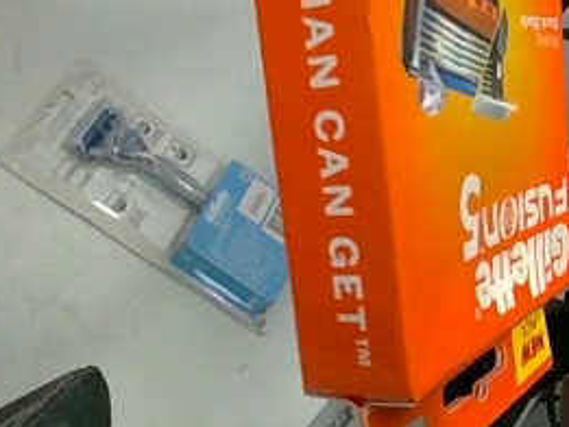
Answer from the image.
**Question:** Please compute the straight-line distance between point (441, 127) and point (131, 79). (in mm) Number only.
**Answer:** 463

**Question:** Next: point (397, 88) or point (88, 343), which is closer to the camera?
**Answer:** point (397, 88)

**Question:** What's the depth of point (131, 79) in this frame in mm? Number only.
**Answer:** 600

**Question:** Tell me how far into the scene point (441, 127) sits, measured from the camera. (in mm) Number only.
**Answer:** 162

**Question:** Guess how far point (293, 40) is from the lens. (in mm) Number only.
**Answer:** 149

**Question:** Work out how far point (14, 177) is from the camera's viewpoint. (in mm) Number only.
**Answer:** 524

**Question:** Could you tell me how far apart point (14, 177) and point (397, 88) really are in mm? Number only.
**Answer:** 415

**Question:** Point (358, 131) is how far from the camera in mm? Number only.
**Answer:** 146

